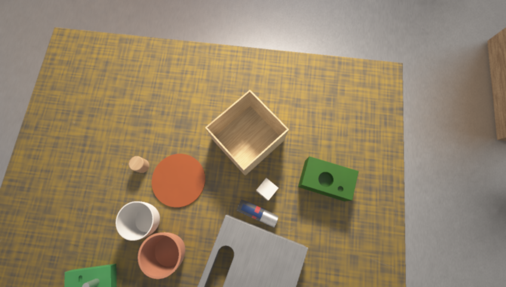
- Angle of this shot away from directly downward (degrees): 14
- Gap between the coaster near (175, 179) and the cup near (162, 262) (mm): 44
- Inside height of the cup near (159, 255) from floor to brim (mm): 48
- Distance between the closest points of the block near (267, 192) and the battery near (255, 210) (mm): 16
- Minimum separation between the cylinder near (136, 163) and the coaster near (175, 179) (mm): 13
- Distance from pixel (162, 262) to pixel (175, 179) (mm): 138
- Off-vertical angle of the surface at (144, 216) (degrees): 90
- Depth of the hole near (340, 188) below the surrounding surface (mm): 5
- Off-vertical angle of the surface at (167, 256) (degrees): 90
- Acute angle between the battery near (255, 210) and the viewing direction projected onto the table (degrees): 65
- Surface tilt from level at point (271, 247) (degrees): 0
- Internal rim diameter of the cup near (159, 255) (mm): 59
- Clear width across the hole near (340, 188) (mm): 10
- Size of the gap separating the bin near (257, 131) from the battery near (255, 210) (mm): 42
